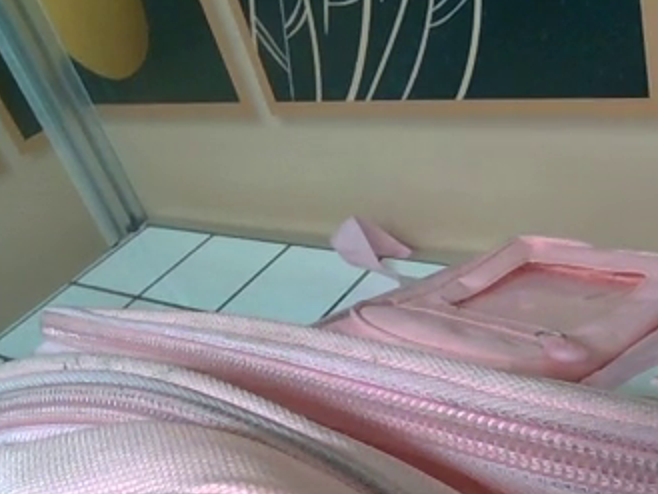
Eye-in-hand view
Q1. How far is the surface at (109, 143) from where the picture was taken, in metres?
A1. 0.845 metres

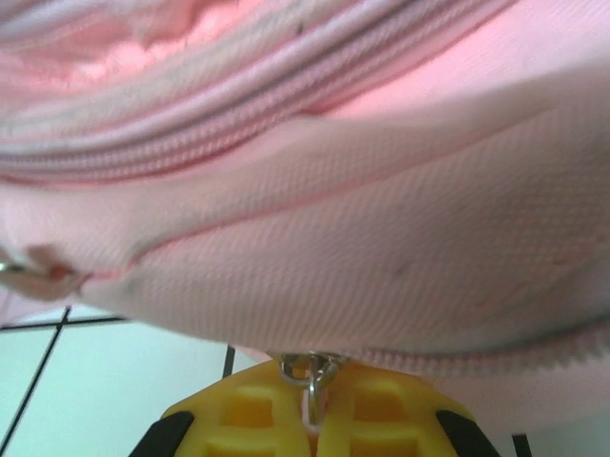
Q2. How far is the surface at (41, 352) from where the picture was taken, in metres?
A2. 0.183 metres

